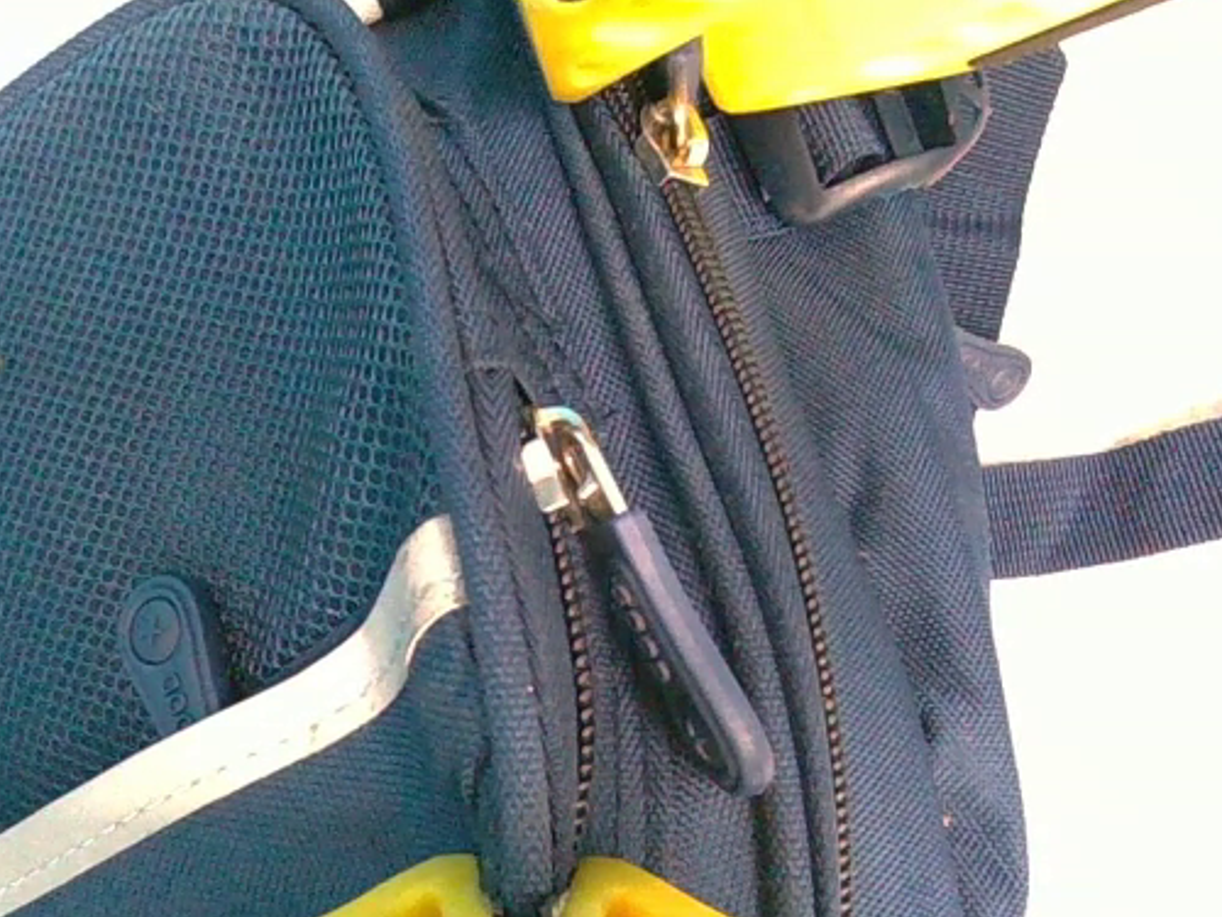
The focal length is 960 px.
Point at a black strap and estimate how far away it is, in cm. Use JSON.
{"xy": [1206, 482], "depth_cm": 18.9}
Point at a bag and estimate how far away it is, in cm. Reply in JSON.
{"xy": [223, 311], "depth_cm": 12.6}
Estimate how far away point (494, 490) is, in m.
0.098
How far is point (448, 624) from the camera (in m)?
0.098
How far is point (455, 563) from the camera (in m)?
0.098
